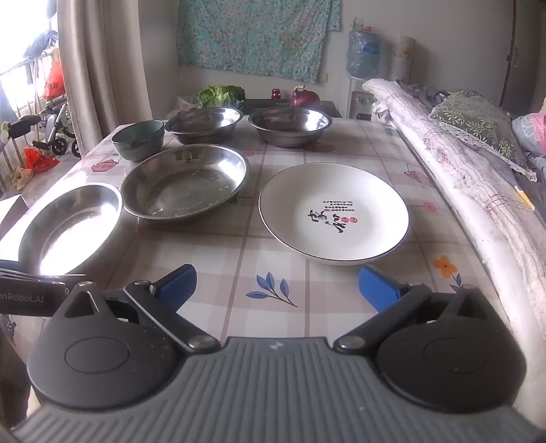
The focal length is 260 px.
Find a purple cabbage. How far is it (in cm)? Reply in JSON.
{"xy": [305, 97], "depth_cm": 73.3}
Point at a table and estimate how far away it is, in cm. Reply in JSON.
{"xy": [273, 259], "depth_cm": 27.3}
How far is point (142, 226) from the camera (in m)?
0.311
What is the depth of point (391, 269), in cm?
25.7
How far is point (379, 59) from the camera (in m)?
1.704
